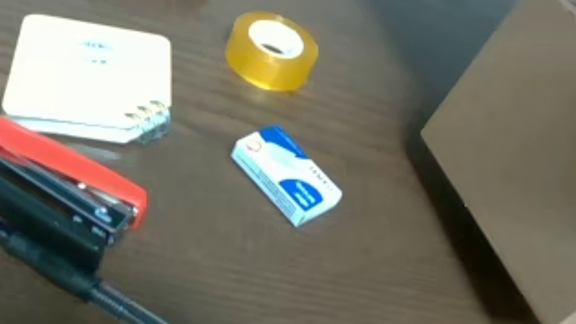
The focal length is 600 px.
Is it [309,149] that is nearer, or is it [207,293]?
[207,293]

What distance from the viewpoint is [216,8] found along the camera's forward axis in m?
0.405

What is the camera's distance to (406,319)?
0.285 meters

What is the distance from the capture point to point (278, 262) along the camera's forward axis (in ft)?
0.915

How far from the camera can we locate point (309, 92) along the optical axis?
37.8 centimetres

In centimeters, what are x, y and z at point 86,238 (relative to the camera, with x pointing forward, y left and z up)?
(22.6, 7.9, -3.0)

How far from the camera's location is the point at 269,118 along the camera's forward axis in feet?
1.139

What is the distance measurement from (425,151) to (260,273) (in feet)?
0.521

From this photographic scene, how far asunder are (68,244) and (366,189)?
0.562ft

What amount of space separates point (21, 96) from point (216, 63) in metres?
0.127

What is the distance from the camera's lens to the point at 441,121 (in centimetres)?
33.7

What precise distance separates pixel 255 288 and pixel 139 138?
96 millimetres

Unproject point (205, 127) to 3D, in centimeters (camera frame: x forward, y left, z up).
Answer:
(32.3, 4.5, 1.9)

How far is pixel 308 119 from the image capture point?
359 millimetres

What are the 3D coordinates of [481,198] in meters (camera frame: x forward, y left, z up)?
(0.303, -0.095, -0.018)

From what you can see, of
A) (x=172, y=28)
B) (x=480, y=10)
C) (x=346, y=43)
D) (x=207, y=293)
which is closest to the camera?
(x=207, y=293)

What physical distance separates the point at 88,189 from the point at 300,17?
0.243 meters

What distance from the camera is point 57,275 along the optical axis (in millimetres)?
225

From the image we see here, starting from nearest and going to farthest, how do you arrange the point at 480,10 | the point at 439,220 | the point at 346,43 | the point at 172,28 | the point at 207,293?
the point at 207,293, the point at 439,220, the point at 172,28, the point at 346,43, the point at 480,10

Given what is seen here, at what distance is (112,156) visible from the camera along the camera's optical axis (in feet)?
0.933

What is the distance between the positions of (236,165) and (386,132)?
4.43 inches

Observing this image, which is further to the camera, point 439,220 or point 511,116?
point 439,220

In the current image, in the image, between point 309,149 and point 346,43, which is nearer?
point 309,149
